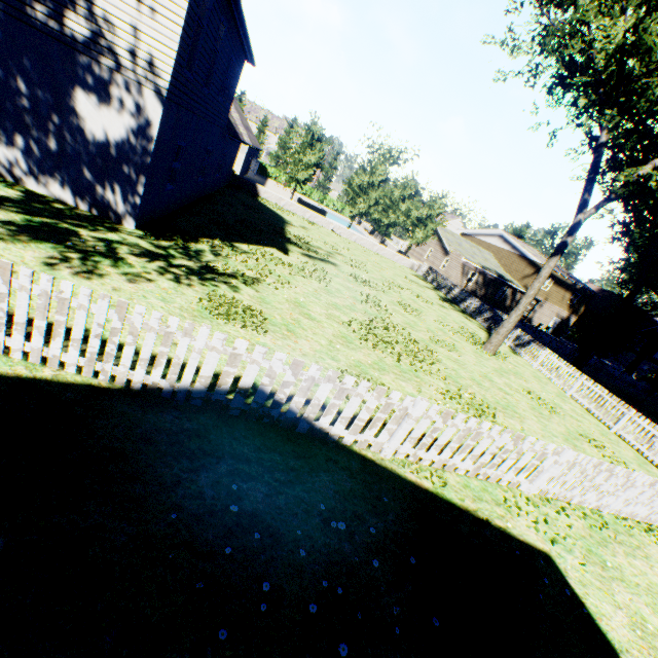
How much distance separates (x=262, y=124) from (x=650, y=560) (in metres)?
81.2

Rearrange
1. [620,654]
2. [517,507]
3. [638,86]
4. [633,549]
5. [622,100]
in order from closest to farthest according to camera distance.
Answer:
[620,654] < [517,507] < [633,549] < [638,86] < [622,100]

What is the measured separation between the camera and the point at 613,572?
5883 mm

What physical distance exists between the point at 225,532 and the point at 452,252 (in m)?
41.9

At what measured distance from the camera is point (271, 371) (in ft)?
15.1

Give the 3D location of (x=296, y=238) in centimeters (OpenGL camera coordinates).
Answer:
(-198, 556, -2011)

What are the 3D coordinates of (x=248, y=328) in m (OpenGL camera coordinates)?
(-1.84, 0.01, -7.50)

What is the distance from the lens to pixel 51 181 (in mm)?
8648

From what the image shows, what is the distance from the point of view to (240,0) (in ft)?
31.6

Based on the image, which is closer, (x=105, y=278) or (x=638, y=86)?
(x=105, y=278)

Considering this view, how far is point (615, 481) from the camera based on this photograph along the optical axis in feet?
23.2

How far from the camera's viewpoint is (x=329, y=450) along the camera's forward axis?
5.25 metres

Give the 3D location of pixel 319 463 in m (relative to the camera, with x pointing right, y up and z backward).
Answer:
(-0.15, -2.00, -4.91)

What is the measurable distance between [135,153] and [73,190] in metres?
1.98

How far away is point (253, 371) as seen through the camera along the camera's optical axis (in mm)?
4578

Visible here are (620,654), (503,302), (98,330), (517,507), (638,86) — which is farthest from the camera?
(503,302)

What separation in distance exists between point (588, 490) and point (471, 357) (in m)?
7.71

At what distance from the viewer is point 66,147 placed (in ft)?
27.4

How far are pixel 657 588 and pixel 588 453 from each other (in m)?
5.17

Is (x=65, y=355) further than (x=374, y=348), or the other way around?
(x=374, y=348)

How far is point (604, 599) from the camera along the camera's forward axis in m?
5.17

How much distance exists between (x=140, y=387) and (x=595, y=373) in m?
35.7

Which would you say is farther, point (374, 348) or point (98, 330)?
point (374, 348)
